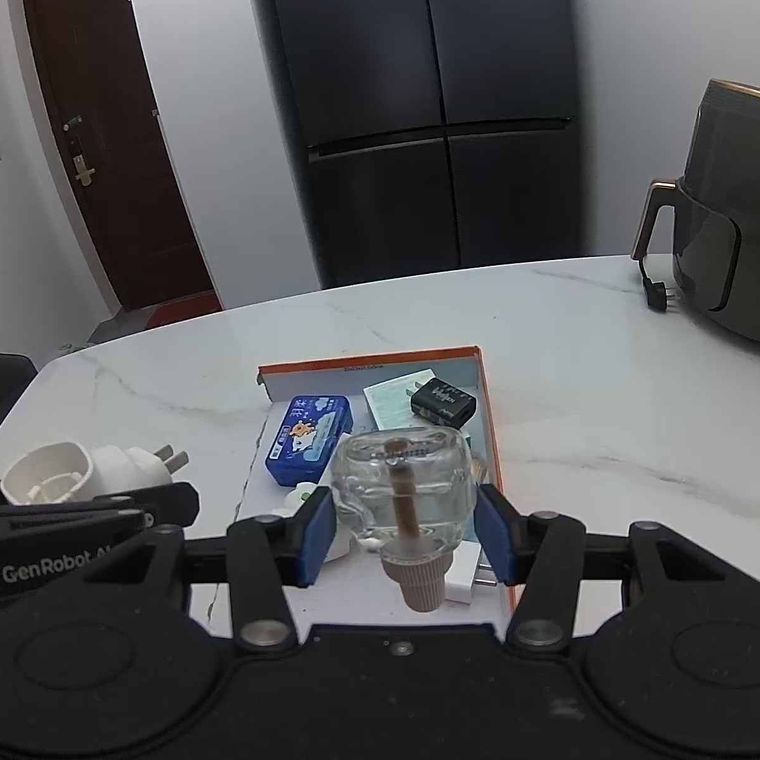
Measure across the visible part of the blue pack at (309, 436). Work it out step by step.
True size ≈ 9.4 cm
Opposite edges: (286, 486), (330, 395)
Size in pixels = √((330 − 286)² + (486 − 395)²) = 101 px
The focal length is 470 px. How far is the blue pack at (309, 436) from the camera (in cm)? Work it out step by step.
Depth = focal length × true size ÷ size in pixels = 470 × 9.4 ÷ 101 = 43.7 cm
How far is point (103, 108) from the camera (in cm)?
164.4
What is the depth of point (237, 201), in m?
1.253
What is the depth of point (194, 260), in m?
2.240
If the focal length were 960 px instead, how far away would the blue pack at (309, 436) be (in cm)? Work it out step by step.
Depth = focal length × true size ÷ size in pixels = 960 × 9.4 ÷ 101 = 89.3 cm
